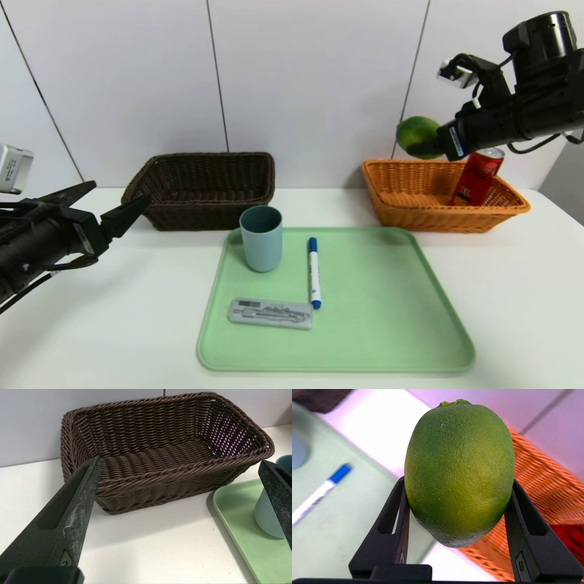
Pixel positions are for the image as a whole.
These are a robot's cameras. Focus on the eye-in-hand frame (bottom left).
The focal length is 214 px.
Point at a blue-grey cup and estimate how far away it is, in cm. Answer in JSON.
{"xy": [267, 514], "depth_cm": 28.9}
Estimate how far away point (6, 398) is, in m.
0.329
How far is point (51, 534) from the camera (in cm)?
7.2
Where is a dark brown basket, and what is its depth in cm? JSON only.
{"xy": [163, 450], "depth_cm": 43.5}
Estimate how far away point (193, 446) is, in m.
0.447
